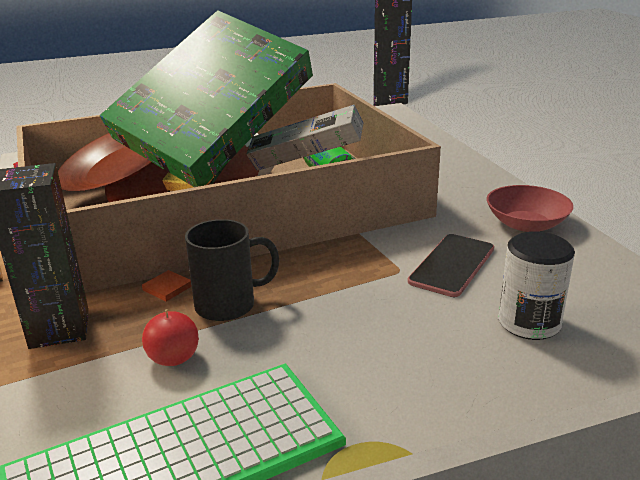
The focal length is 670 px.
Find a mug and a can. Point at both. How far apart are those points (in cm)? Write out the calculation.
Mug: pixel (224, 268), depth ≈ 80.7 cm
Can: pixel (535, 284), depth ≈ 75.5 cm
Difference in the image plane ≈ 35.7 cm
Depth difference = 80.7 - 75.5 = 5.2 cm
Total distance = sqrt(difference in the image plane^2 + depth difference^2) = sqrt(35.7^2 + 5.2^2) = 36.1 cm
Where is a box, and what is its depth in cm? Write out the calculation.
Pixel: (306, 138)
Edges: (248, 156), (362, 121)
Size in pixels = sqrt((362 - 248)^2 + (156 - 121)^2) = 119 px
Physical size ≈ 18.9 cm
Distance from the camera = focal length * physical size / size in pixels = 670 * 18.9 / 119 = 106.4 cm
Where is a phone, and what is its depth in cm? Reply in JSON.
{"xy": [451, 265], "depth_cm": 93.2}
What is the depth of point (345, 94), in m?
1.298
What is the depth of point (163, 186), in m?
1.095
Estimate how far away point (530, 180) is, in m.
2.825
